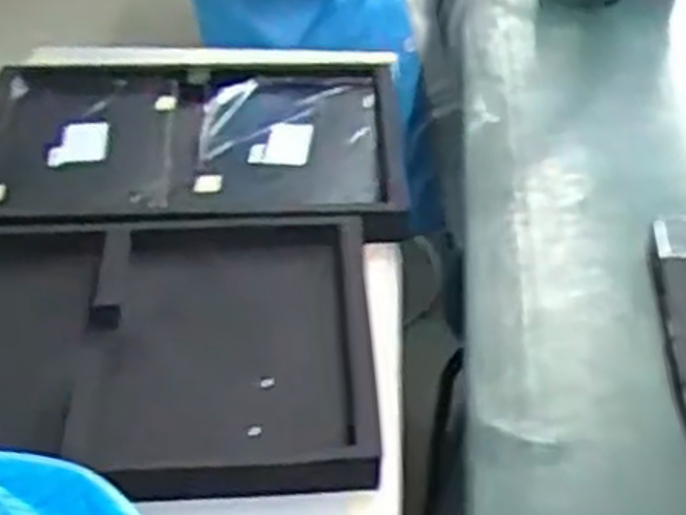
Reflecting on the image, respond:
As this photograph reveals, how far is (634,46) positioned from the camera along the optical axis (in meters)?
1.018

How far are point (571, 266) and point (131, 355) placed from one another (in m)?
0.350

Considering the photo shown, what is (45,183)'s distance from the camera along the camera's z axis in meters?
0.984

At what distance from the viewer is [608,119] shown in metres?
0.916

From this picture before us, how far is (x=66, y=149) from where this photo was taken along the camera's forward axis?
1015mm

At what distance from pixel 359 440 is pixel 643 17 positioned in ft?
1.761

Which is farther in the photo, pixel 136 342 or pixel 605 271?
pixel 136 342

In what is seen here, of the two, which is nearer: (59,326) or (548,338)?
(548,338)

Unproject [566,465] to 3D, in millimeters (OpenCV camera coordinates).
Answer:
(127, 118, 605)

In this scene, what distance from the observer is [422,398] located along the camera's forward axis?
1.752m

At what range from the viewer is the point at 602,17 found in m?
1.026

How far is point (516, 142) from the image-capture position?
34.25 inches

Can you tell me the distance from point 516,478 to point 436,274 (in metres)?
1.111

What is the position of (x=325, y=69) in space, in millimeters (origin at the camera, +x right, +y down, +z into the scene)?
(-18, -196, 1133)

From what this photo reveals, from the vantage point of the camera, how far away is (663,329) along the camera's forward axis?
2.253 ft

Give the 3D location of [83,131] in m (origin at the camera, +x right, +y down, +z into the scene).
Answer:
(-0.246, -0.119, 1.036)

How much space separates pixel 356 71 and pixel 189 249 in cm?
32.0

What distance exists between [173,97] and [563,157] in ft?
1.382

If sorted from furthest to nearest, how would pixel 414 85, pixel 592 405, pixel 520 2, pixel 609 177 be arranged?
1. pixel 414 85
2. pixel 520 2
3. pixel 609 177
4. pixel 592 405

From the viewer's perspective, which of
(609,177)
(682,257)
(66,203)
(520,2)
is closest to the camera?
(682,257)

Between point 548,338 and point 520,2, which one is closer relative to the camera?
point 548,338

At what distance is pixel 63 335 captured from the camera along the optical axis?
86.2 centimetres

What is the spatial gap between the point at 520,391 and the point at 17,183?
0.535 meters
